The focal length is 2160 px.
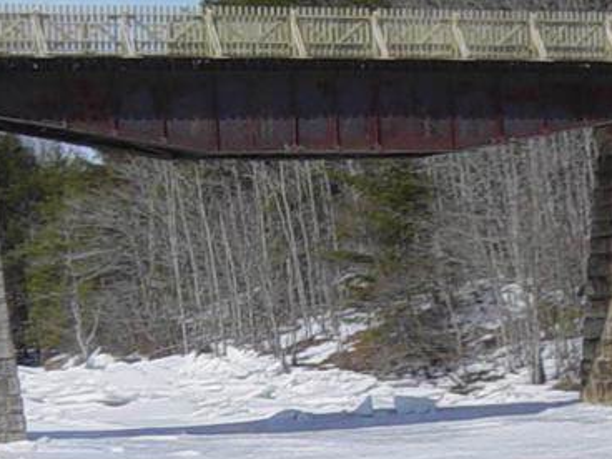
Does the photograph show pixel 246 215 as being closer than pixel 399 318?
No

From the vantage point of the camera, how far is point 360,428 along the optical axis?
39413 mm

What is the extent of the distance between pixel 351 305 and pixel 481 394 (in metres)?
13.9

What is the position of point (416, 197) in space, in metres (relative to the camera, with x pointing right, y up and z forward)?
(3.21, 0.95, 62.93)

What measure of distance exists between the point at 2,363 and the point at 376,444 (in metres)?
5.96

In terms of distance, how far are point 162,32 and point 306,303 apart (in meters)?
37.0

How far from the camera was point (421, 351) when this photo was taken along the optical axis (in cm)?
5948

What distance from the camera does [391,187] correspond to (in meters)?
63.1

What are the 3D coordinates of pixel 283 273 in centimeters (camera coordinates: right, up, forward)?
(-78, -151, 7444)

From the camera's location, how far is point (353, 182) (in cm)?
6820

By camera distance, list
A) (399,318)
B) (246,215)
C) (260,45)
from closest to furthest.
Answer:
(260,45) < (399,318) < (246,215)

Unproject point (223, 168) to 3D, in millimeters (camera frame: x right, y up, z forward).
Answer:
(-2796, 2060, 73249)

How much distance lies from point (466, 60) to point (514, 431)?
252 inches

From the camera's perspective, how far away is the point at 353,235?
2616 inches

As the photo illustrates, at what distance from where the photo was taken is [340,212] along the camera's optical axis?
71.8 m

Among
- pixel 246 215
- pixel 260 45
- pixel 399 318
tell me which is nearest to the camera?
pixel 260 45

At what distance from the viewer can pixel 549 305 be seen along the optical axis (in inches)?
2169

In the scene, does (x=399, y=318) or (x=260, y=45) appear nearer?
(x=260, y=45)

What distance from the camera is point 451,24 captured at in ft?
123

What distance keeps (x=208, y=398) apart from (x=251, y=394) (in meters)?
1.16

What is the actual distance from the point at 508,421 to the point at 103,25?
33.7 ft

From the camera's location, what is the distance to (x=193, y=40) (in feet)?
117
